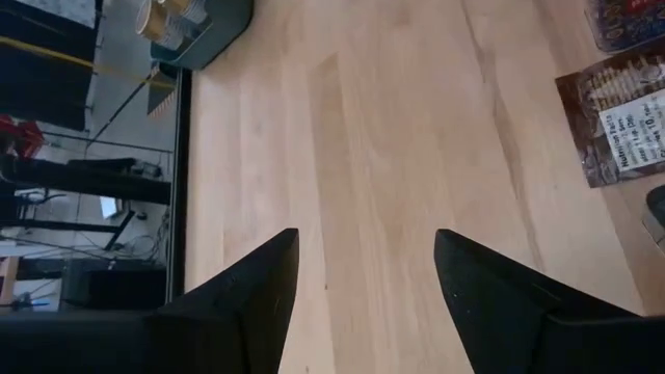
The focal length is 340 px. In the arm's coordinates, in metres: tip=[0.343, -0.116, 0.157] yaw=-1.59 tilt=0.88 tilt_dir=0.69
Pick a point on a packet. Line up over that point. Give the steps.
Packet: pixel (613, 94)
Going straight down, the gripper lands at: (498, 267)
Gap right in the image ≈ 0.083 m
Gap up in the image ≈ 0.103 m
Image right, in the arm's axes = (cos(yaw), sin(yaw)) = (cos(-1.59), sin(-1.59)) = (-0.019, -1.000)
Image up, in the arm's axes = (-sin(yaw), cos(yaw)) = (1.000, -0.019)
Move = gap right × image right + gap up × image up = 0.083 × (-0.019, -1.000) + 0.103 × (1.000, -0.019) = (0.101, -0.085) m
Goal = tip + move = (0.343, -0.116) + (0.101, -0.085) = (0.444, -0.201) m
Length of the move = √(0.101² + (-0.085)²) = 0.132 m
Lined up before the move (within 0.02 m)? 0.132 ≥ 0.02, so no
